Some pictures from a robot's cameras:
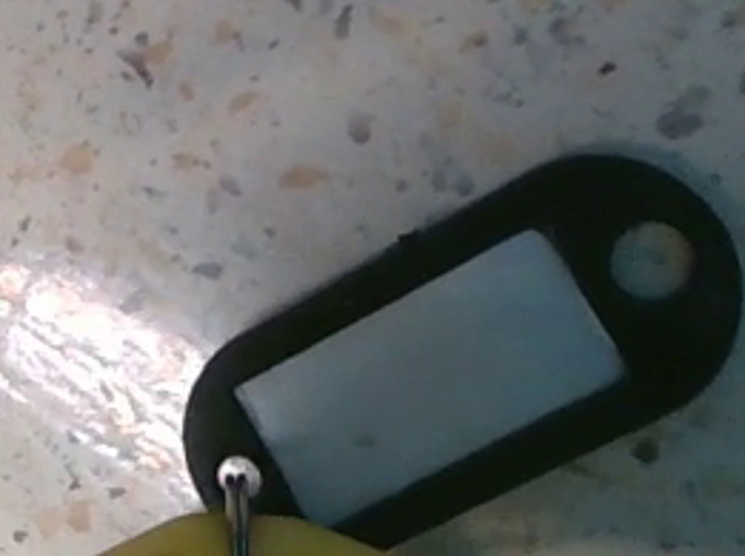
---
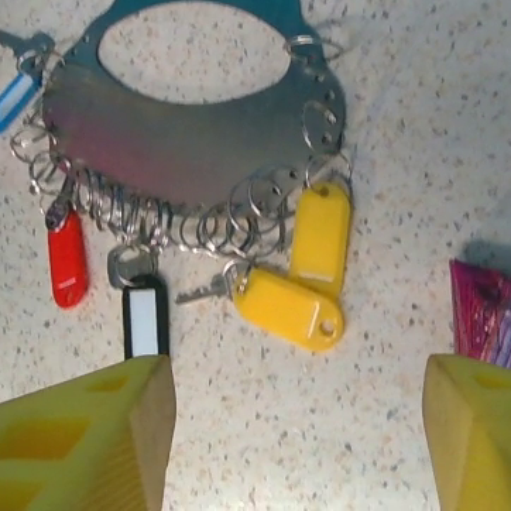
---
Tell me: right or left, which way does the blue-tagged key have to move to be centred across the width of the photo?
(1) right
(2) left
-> (1)
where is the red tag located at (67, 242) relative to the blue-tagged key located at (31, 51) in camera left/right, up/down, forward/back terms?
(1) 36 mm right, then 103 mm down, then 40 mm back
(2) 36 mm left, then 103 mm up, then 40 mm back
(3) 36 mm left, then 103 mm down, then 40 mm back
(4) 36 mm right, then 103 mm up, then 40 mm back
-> (1)
